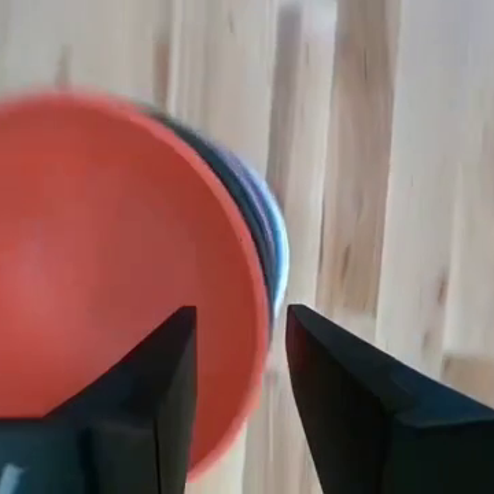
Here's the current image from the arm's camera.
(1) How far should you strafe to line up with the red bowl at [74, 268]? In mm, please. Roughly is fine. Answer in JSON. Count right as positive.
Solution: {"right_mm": -68}
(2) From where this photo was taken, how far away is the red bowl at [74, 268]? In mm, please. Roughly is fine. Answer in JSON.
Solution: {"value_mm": 195}
